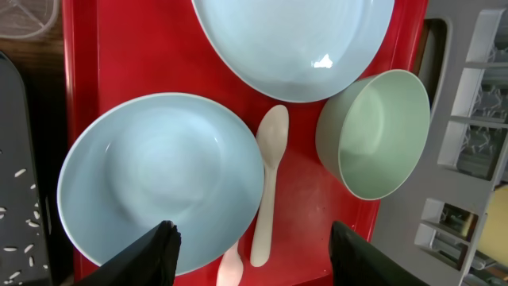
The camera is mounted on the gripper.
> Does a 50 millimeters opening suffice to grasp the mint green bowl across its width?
nope
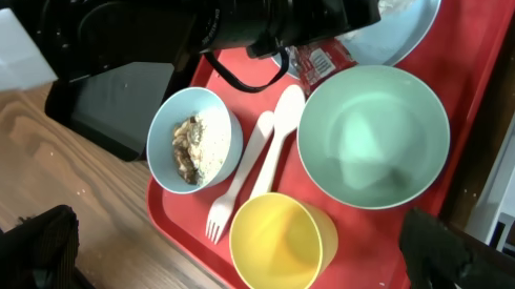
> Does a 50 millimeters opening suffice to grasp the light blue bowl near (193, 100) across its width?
nope
